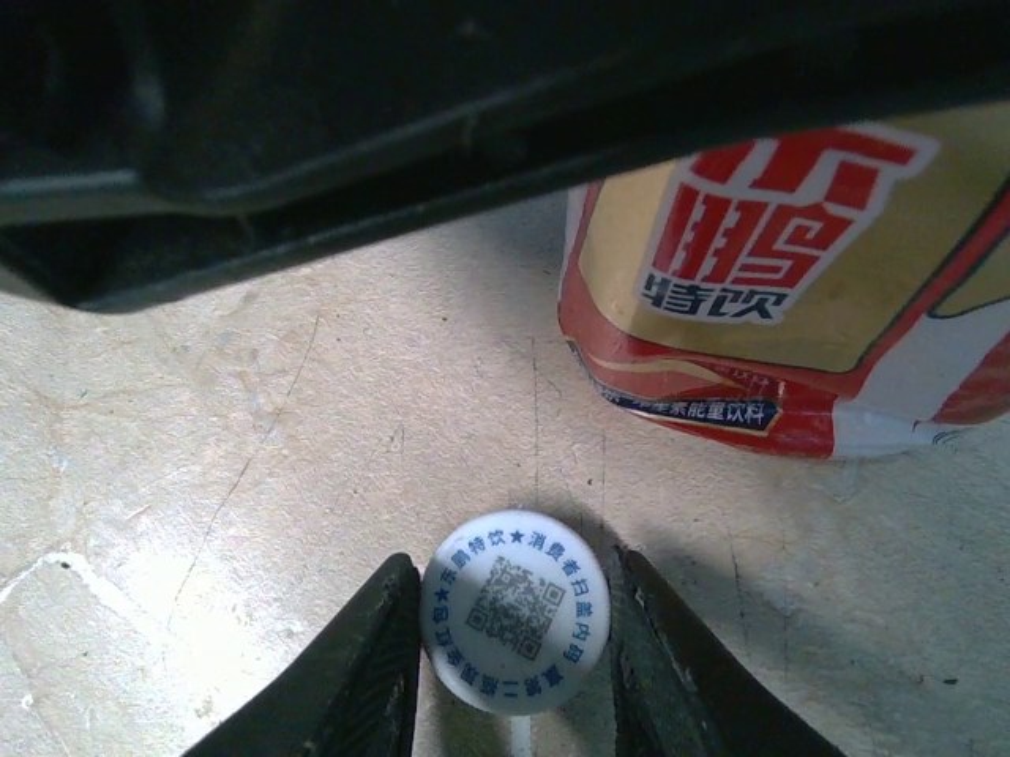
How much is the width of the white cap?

2.7 centimetres.

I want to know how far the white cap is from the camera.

9.0 centimetres.

